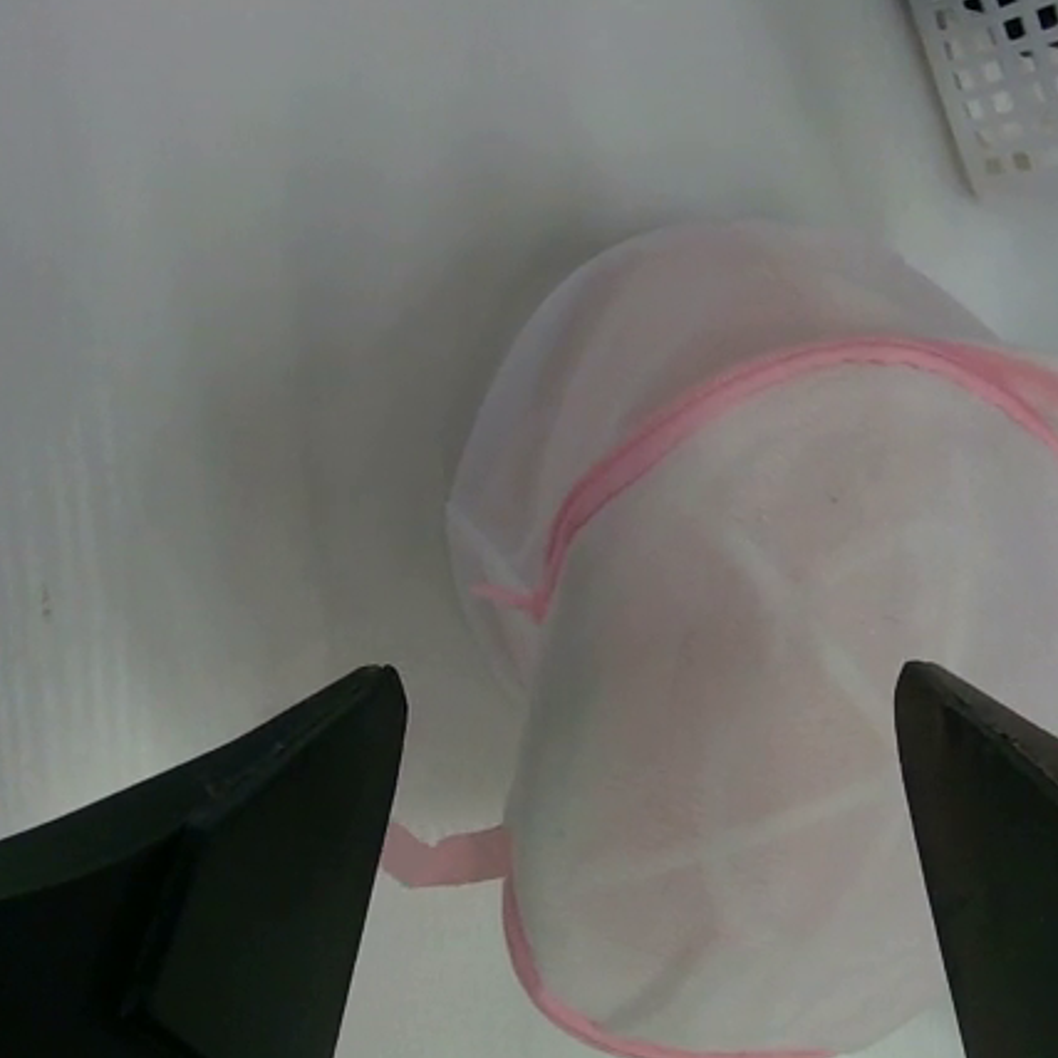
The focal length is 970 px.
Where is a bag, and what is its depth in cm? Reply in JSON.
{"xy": [761, 479], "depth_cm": 17.9}
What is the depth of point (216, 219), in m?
0.216
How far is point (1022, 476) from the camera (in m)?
0.203
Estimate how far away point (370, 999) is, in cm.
25.3
